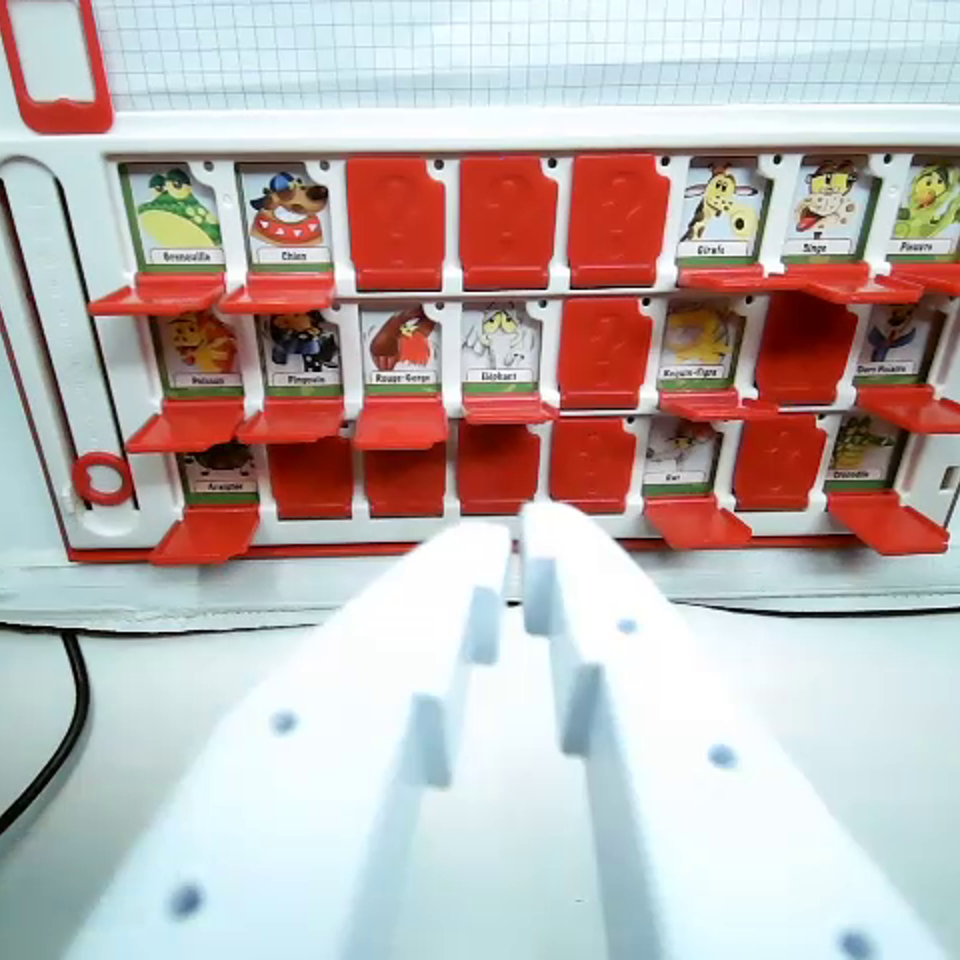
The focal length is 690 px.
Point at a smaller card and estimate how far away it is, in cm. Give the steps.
Position in the image: (683, 451)
Endpoints: (647, 454), (715, 464)
Size in the image = √((715 − 647)² + (464 − 454)²) = 69 px
True size ≈ 2.5 cm
Depth = focal length × true size / size in the image = 690 × 2.5 / 69 = 25.0 cm
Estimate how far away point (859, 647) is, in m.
0.263
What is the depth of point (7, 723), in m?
0.246
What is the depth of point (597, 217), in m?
0.203
